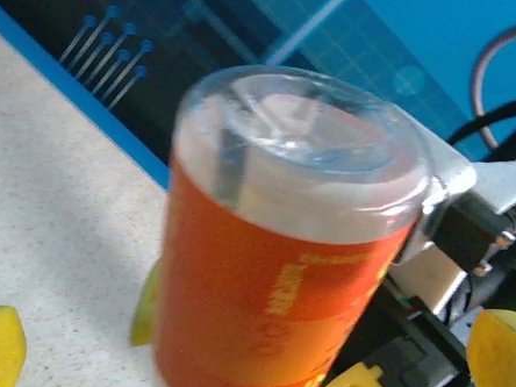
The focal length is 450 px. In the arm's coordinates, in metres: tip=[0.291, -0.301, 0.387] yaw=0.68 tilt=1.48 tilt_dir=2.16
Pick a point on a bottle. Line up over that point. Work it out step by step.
Bottle: pixel (301, 172)
Where the gripper would land: (244, 331)
Gap right in the picture ≈ -0.015 m, after correcting for the viewing angle (in raw pixels, the point is right of the landing spot)
Gap up in the picture ≈ 0.008 m
Picture right, in the arm's axes = (cos(yaw), sin(yaw)) = (cos(0.68), sin(0.68)) = (0.778, 0.629)
Picture up, in the arm's axes = (-sin(yaw), cos(yaw)) = (-0.629, 0.778)
Move = gap right * picture right + gap up * picture up = -0.015 * (0.778, 0.629) + 0.008 * (-0.629, 0.778) = (-0.017, -0.003) m
Target = tip + move = (0.291, -0.301) + (-0.017, -0.003) = (0.274, -0.304) m
Length of the move = sqrt((-0.017)^2 + (-0.003)^2) = 0.017 m
Already lined up (within 0.02 m)? 0.017 < 0.02, so yes
